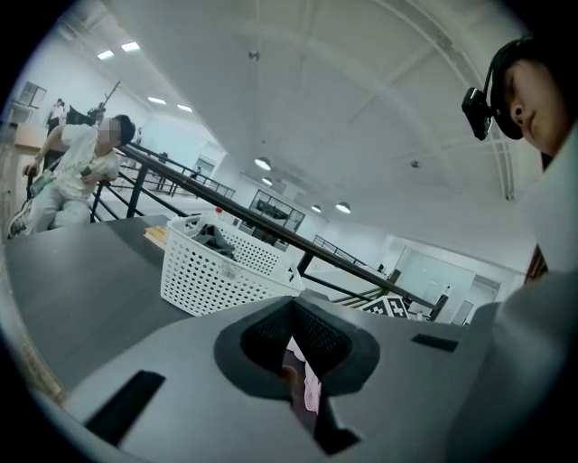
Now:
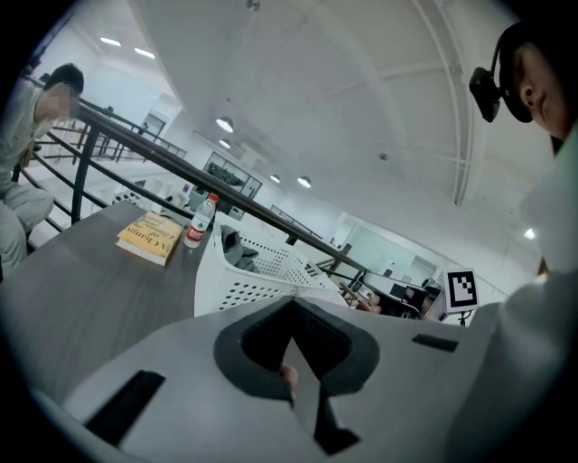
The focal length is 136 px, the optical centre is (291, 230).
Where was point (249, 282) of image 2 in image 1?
[184, 243]
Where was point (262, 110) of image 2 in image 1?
[294, 147]
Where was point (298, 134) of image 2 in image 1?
[330, 162]
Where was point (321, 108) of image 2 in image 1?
[345, 133]
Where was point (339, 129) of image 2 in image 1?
[367, 149]
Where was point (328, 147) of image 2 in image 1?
[361, 170]
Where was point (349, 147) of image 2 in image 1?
[382, 165]
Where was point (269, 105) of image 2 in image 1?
[299, 141]
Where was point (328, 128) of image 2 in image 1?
[356, 151]
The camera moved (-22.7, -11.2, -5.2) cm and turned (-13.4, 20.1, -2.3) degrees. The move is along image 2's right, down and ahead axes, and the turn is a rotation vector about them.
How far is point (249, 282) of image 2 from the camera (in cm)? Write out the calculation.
Match in image 1: (184, 243)
Lens distortion: too large to triangulate
Estimated depth ≈ 20.1 cm
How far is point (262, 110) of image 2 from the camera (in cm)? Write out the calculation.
Match in image 1: (294, 147)
Lens distortion: too large to triangulate
Estimated depth ≈ 323.0 cm
